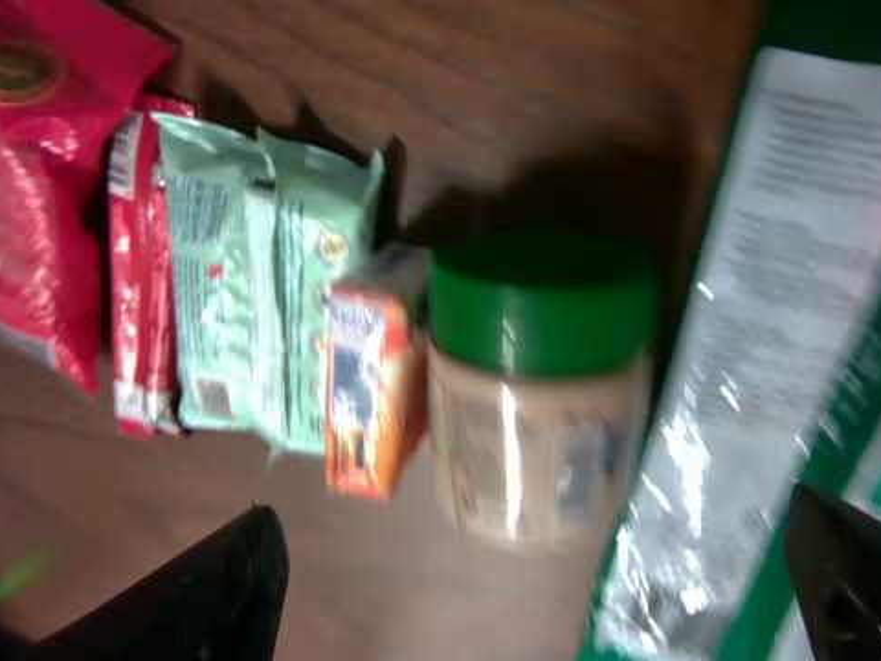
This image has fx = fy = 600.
Between the claim that the jar is further left than the red packet @ [140, 226] and the claim that the red packet @ [140, 226] is further left than the jar, which is correct, the second claim or the first claim? Answer: the second claim
Which horizontal direction in the image must a gripper holding the red packet @ [140, 226] go to deliver it to the jar, left or right? Answer: right
